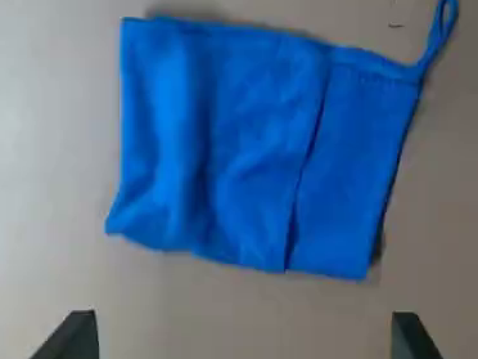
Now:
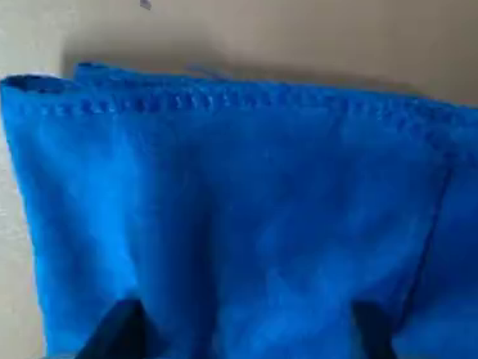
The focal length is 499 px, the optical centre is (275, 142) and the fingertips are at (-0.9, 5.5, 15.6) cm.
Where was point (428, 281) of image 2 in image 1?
[321, 137]
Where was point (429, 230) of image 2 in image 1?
[320, 106]
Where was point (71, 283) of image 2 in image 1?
[140, 128]
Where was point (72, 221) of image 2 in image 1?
[145, 93]
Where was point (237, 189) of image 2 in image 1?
[227, 81]
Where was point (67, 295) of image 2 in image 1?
[137, 135]
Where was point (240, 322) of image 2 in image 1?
[223, 156]
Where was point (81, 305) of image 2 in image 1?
[143, 142]
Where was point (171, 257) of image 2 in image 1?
[194, 114]
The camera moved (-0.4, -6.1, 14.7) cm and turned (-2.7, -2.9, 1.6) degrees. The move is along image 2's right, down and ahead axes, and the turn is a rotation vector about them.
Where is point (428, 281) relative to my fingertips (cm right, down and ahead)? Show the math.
In image 1: (321, 137)
Lens distortion: small
With the camera's turn undone = (321, 137) rotated by (2.7, 2.9, -1.6) degrees = (346, 112)
Disparity in y = 112 - 281 = -169 px
Pixels from centre = 112 - 142 = -30 px
Depth = (focal length * move down - pixels from centre * move ahead) / disparity = (499 * (-6.1) - (-30) * 14.7) / (-169) = (-3043.9 - (-441)) / (-169) = -2602.9 / (-169) = 15.4 cm
Right of the camera = (x - centre x) * depth / focal length = (428 - 275) * 15.4 / 499 = 4.7 cm
Down from the camera = (y - centre y) * depth / focal length = (281 - 142) * 15.4 / 499 = 4.3 cm
Offset = (right, down, depth) - fingertips = (4.7, 4.3, 15.4) - (-0.9, 5.5, 15.6) = (5.6, -1.2, -0.2) cm
Between the fingers? no
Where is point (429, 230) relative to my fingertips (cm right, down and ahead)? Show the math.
In image 1: (320, 106)
Lens distortion: small
With the camera's turn undone = (320, 106) rotated by (2.7, 2.9, -1.6) degrees = (345, 80)
Disparity in y = 80 - 230 = -150 px
Pixels from centre = 80 - 142 = -62 px
Depth = (focal length * move down - pixels from centre * move ahead) / disparity = (499 * (-6.1) - (-62) * 14.7) / (-150) = (-3043.9 - (-911.4)) / (-150) = -2132.5 / (-150) = 14.2 cm
Right of the camera = (x - centre x) * depth / focal length = (429 - 275) * 14.2 / 499 = 4.4 cm
Down from the camera = (y - centre y) * depth / focal length = (230 - 142) * 14.2 / 499 = 2.5 cm
Offset = (right, down, depth) - fingertips = (4.4, 2.5, 14.2) - (-0.9, 5.5, 15.6) = (5.3, -3.0, -1.4) cm
Between the fingers? no
